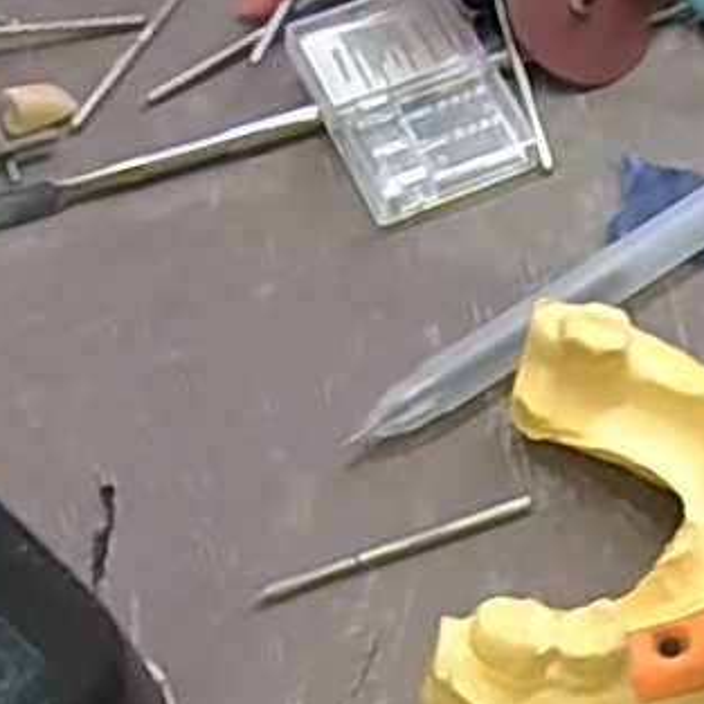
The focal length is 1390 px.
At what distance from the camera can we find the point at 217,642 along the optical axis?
0.21 m

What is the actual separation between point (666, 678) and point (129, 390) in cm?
10.4

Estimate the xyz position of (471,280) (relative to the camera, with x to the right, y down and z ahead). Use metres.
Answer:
(0.021, -0.013, 0.249)

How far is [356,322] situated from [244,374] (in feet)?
0.07

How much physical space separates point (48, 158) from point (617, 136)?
109mm

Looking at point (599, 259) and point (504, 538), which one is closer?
point (504, 538)

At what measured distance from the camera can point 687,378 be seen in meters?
0.21

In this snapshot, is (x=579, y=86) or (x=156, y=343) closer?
(x=156, y=343)

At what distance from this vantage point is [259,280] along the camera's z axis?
0.818 ft

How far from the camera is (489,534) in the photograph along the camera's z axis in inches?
8.65

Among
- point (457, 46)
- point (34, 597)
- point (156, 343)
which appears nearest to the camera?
point (34, 597)

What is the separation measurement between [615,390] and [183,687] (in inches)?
3.15

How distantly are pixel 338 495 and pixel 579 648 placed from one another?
58mm

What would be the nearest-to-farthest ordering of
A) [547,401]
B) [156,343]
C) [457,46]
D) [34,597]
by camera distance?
[34,597], [547,401], [156,343], [457,46]

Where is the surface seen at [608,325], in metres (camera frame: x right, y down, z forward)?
(0.040, -0.004, 0.216)

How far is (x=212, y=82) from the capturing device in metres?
0.28

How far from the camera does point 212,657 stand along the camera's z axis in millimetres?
210

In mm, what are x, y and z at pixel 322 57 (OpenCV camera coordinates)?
(-6, -56, 266)

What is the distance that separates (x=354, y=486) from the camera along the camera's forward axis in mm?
226

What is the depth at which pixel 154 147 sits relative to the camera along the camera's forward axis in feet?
0.88

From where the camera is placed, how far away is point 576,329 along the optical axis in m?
0.22

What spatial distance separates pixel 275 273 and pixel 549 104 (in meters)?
0.07

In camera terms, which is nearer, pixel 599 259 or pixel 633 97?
pixel 599 259
